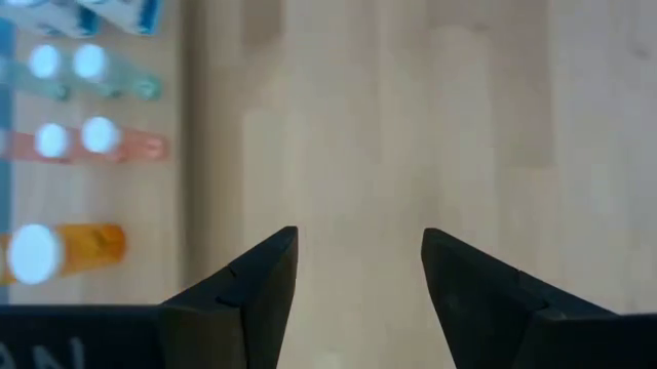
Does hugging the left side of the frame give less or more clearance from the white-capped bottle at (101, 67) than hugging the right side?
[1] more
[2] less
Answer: [2]
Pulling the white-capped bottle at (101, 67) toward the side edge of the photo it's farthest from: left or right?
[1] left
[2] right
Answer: [2]
